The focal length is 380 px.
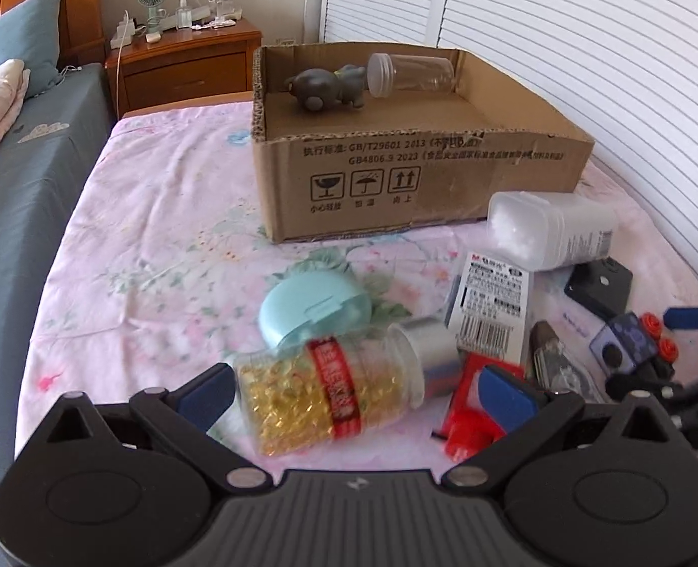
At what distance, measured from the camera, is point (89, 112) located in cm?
66.9

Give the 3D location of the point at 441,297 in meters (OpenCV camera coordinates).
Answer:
(0.057, 0.009, 0.225)

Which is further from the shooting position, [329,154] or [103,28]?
[103,28]

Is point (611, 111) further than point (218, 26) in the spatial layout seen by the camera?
No

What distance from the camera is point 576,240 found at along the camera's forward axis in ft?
0.69

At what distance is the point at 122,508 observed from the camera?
0.149 ft

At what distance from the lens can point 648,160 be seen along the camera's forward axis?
395mm

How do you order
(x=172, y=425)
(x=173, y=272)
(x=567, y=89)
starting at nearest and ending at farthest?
(x=172, y=425) < (x=173, y=272) < (x=567, y=89)

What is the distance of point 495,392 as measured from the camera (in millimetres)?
118

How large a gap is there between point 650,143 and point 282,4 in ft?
4.53

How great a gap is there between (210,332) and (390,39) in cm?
102.8

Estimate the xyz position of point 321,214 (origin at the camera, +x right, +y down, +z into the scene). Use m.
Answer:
(-0.017, -0.043, 0.233)

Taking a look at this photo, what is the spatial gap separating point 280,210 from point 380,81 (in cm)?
24.0

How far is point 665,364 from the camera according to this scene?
165mm

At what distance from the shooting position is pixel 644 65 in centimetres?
33.7

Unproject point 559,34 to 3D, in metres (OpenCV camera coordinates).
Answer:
(0.343, -0.409, 0.444)

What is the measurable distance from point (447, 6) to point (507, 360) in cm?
79.7

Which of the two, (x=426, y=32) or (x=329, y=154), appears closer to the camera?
(x=329, y=154)

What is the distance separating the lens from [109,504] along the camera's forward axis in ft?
0.15

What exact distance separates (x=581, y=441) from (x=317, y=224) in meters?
0.20

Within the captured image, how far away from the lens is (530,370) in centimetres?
18.9

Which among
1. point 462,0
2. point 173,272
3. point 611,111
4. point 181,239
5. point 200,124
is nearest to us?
point 173,272

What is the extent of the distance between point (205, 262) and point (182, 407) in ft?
0.48
